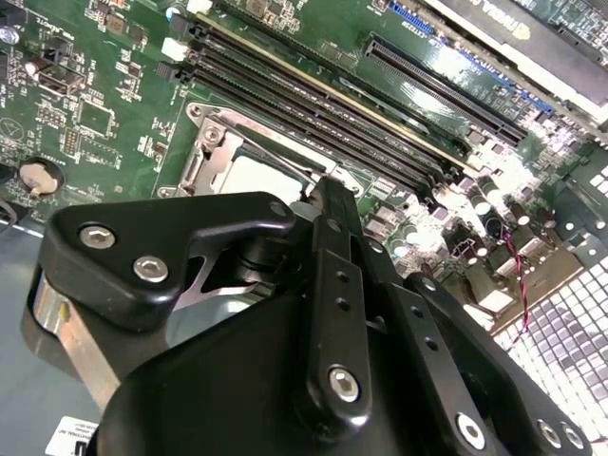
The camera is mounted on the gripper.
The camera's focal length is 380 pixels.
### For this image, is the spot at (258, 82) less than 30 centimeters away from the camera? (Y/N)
Y

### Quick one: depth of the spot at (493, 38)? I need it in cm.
About 10.2 centimeters.

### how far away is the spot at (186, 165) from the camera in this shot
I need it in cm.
20.3 centimeters from the camera.

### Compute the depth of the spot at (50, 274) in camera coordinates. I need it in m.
It's roughly 0.071 meters from the lens.

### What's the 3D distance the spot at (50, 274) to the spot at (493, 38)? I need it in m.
I get 0.121 meters.

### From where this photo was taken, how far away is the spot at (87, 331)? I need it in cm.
6.7 centimeters or so.

